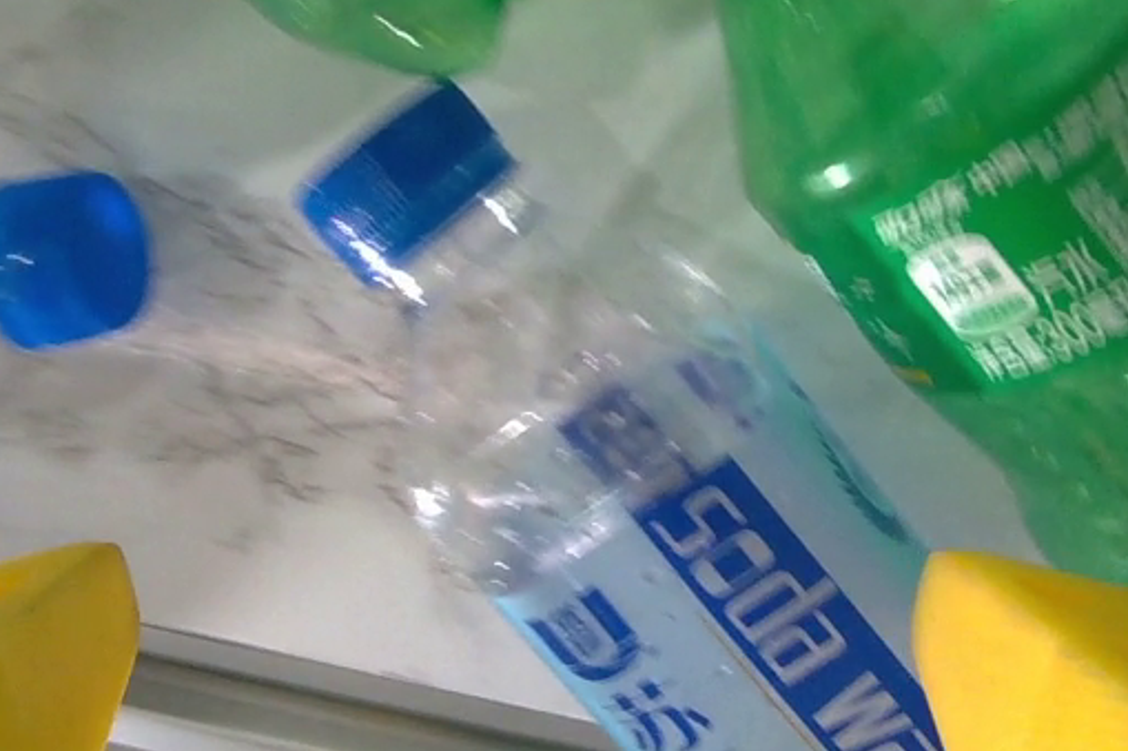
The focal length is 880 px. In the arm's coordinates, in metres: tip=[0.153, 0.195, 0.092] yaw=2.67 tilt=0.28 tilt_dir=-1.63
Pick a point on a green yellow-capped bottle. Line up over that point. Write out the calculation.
Green yellow-capped bottle: pixel (965, 162)
Going straight down, the gripper lands at: (556, 452)
Offset right in the image ≈ 0.050 m
Offset up in the image ≈ 0.046 m
Image right, in the arm's axes = (cos(yaw), sin(yaw)) = (cos(2.67), sin(2.67)) = (-0.891, 0.454)
Image up, in the arm's axes = (-sin(yaw), cos(yaw)) = (-0.454, -0.891)
Move = offset right × image right + offset up × image up = 0.050 × (-0.891, 0.454) + 0.046 × (-0.454, -0.891) = (-0.065, -0.018) m
Goal = tip + move = (0.153, 0.195) + (-0.065, -0.018) = (0.088, 0.177) m
Length of the move = √((-0.065)² + (-0.018)²) = 0.067 m
Lined up before moving (within 0.02 m)? 0.067 ≥ 0.02, so no
